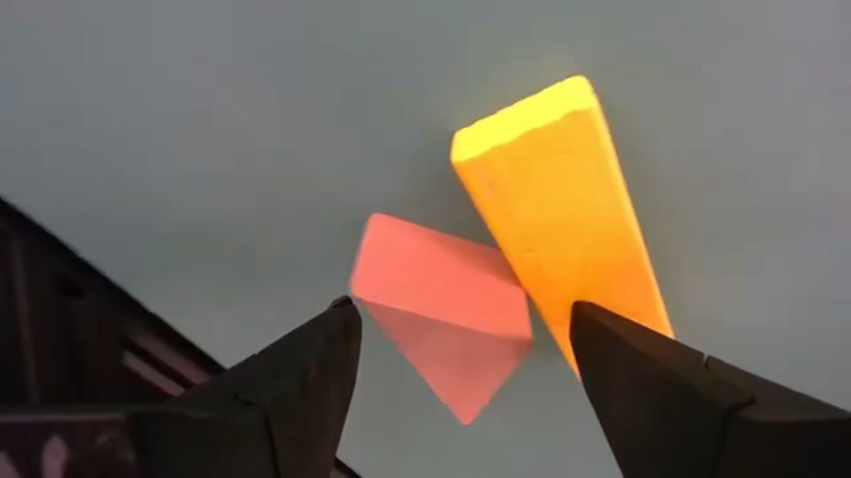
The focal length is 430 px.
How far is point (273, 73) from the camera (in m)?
0.092
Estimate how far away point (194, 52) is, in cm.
9.0
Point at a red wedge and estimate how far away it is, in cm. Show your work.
Location: (446, 312)
Edge pixels: (375, 214), (511, 374)
Size in the image = sqrt((511 - 375)^2 + (374 - 214)^2) = 210 px
True size: about 5.2 cm
Distance from the camera = focal length * true size / size in the image = 430 * 5.2 / 210 = 10.6 cm
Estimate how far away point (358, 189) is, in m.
0.111
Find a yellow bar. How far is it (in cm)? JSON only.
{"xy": [565, 211], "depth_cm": 9.2}
